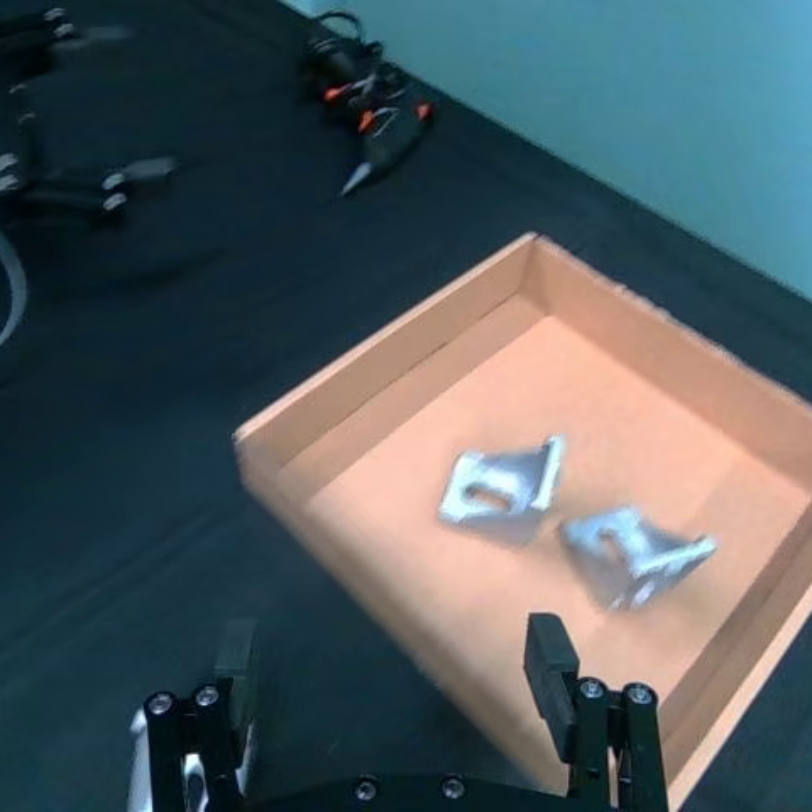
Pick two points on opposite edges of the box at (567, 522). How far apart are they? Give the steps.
True size ≈ 20.1 cm
Edge pixels: (331, 365), (777, 662)
Size in pixels = sqrt((777 - 331)^2 + (662 - 365)^2) = 536 px
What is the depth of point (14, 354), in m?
0.345
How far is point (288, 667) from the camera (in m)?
0.257
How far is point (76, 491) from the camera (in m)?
0.299
